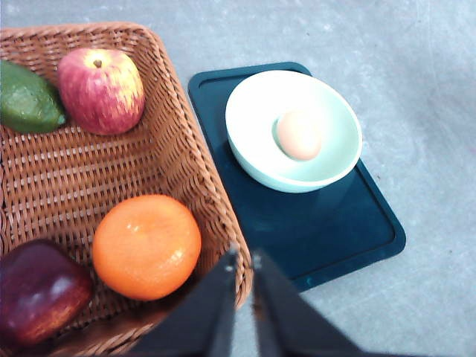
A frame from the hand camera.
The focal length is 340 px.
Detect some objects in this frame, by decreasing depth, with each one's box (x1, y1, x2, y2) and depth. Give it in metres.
1. white bowl: [225, 71, 362, 193], 0.367 m
2. egg: [275, 110, 322, 161], 0.365 m
3. dark blue tray: [188, 62, 405, 291], 0.345 m
4. brown wicker basket: [0, 22, 252, 355], 0.298 m
5. green avocado: [0, 60, 65, 133], 0.283 m
6. red apple: [58, 48, 145, 135], 0.278 m
7. orange fruit: [92, 195, 201, 300], 0.229 m
8. red apple: [0, 239, 92, 347], 0.207 m

